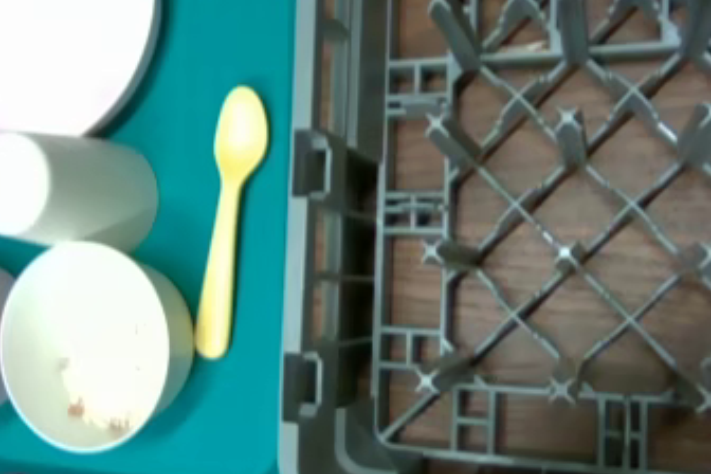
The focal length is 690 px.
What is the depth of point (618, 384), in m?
0.335
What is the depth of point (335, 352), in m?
0.322
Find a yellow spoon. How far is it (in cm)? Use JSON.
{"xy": [242, 125], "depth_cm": 40.3}
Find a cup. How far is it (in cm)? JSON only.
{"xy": [60, 189], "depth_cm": 36.8}
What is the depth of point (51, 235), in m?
0.383
